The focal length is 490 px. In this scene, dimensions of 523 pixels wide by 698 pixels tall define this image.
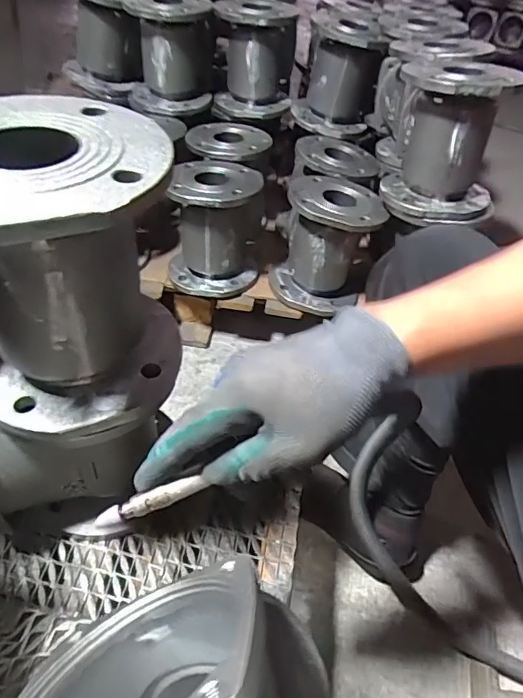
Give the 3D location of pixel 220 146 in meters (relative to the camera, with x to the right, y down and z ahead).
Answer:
(-0.083, -0.409, 0.969)

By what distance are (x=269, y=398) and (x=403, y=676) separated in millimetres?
574

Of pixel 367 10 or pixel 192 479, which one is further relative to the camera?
pixel 367 10

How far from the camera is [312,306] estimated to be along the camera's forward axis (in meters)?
0.952

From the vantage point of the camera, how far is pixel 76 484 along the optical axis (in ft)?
1.621

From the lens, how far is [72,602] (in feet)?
1.623

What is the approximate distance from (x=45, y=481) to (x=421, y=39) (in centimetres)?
94.0

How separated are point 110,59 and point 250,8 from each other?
327 millimetres

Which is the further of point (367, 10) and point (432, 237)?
point (367, 10)

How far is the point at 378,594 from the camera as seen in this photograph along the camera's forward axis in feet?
2.395

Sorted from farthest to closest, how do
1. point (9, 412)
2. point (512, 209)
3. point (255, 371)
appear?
1. point (512, 209)
2. point (9, 412)
3. point (255, 371)

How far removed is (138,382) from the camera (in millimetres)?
422

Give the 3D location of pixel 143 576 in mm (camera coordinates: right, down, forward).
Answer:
(-125, 239, 519)

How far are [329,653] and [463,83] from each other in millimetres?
799

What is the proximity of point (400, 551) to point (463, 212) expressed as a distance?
541 millimetres

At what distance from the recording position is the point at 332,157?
0.980 meters

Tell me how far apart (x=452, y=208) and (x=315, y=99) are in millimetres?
417

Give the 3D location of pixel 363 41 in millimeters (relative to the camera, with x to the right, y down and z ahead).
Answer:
(190, -574, 897)

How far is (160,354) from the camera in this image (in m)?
0.451

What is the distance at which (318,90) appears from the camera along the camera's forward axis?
1.001m

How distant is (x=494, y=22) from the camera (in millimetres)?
2179

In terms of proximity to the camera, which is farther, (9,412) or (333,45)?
(333,45)

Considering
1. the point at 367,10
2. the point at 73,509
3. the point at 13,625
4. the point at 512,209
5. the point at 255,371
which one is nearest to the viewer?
the point at 255,371
